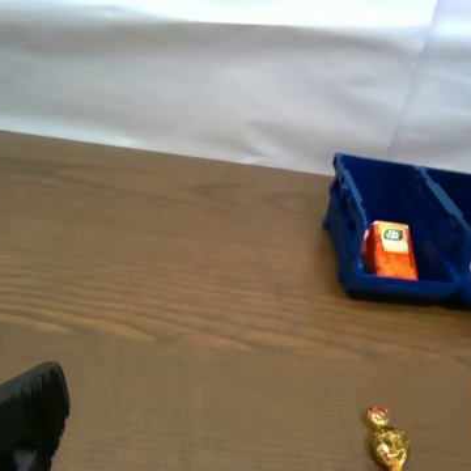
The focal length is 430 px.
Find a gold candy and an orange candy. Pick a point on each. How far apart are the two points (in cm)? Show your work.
Gold candy: pixel (390, 440), depth ≈ 26.2 cm
Orange candy: pixel (386, 246), depth ≈ 39.2 cm
Difference across the image ≈ 12.2 cm
Depth difference = 39.2 − 26.2 = 13.0 cm
Straight-line distance = √(difference across the image² + depth difference²) = √(12.2² + 13.0²) = 17.8 cm
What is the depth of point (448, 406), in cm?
30.6
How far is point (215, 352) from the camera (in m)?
0.317
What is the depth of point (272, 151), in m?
0.594
